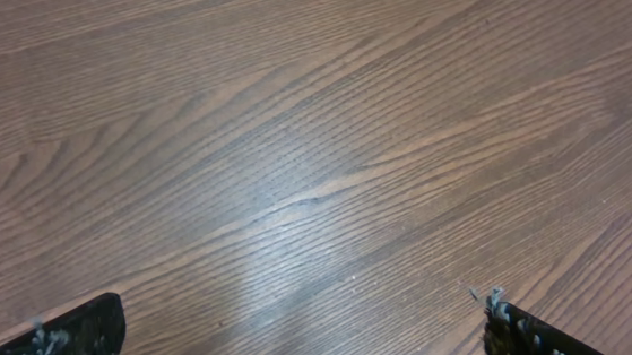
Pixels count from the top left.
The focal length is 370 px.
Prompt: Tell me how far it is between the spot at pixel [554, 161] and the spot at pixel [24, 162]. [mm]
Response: Roughly 491 mm

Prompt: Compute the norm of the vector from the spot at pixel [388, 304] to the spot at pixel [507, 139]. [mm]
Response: Roughly 213 mm

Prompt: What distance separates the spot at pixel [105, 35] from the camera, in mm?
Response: Roughly 326 mm

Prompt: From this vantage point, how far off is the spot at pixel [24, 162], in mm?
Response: Roughly 283 mm

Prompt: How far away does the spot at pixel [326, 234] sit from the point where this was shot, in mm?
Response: Roughly 315 mm

